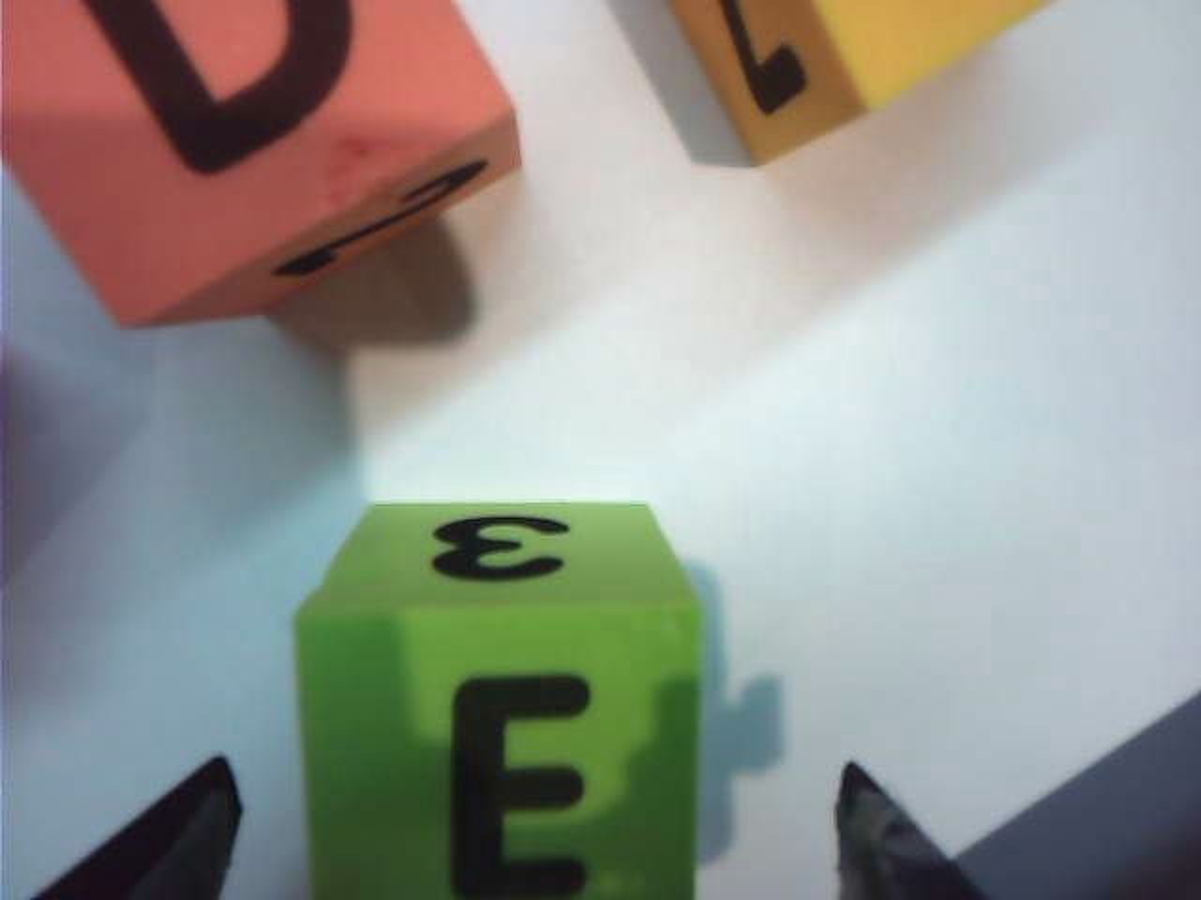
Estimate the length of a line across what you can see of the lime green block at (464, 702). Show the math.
Real span ≈ 4.8 cm
Opposite edges: (301, 702), (697, 702)
Span in pixels = 697 - 301 = 396 px
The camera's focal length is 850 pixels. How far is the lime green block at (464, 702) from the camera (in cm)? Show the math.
Distance = focal length · real span / span in pixels = 850 · 4.8 / 396 = 10.3 cm
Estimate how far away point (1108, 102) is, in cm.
14.9
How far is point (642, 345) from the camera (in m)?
0.149
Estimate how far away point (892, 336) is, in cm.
15.3
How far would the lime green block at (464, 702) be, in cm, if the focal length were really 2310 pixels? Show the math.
Distance = focal length · real span / span in pixels = 2310 · 4.8 / 396 = 28.0 cm
